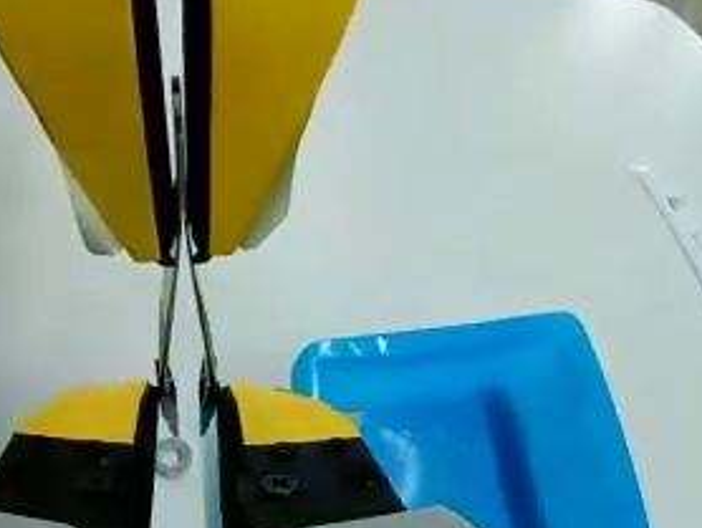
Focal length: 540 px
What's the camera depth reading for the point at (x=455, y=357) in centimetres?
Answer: Around 19.5 cm.
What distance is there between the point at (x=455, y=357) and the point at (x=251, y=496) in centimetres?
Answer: Around 13.1 cm.
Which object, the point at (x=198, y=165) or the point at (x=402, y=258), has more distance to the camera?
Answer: The point at (x=402, y=258).
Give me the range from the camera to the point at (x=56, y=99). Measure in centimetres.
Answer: Around 5.3 cm.
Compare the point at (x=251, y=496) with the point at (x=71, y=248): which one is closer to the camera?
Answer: The point at (x=251, y=496).
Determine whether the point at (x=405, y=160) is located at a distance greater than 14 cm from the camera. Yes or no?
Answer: Yes.
